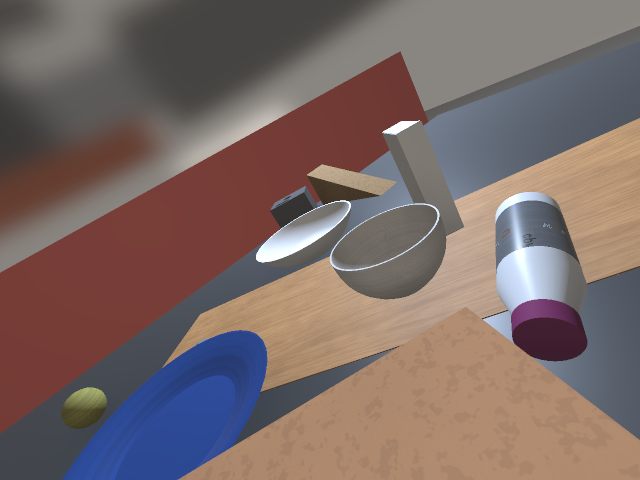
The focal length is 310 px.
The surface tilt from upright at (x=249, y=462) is 90°.
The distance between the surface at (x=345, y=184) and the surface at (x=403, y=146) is 327 millimeters.
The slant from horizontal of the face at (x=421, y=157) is 90°.
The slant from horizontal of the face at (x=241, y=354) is 24°.
